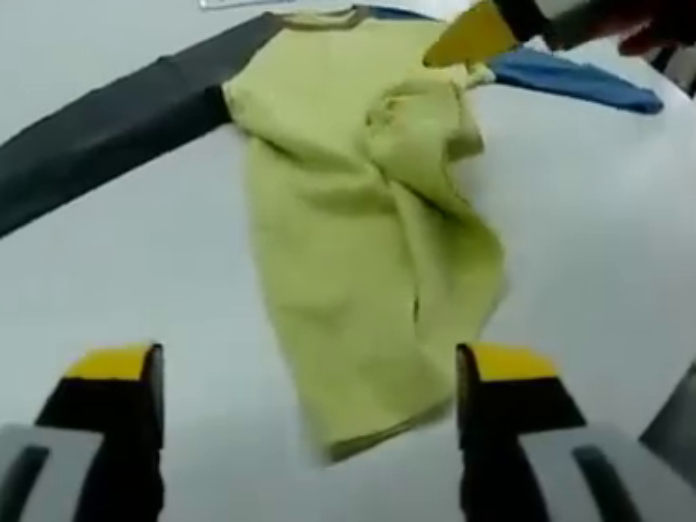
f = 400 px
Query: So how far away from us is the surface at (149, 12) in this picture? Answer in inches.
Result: 15.5 in
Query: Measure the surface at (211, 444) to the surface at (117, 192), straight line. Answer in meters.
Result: 0.163 m
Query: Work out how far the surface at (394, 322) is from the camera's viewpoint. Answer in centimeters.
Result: 18.9 cm
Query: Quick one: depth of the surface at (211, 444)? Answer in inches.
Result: 5.7 in
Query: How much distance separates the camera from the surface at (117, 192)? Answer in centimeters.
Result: 21.5 cm
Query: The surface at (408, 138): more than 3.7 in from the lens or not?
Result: Yes
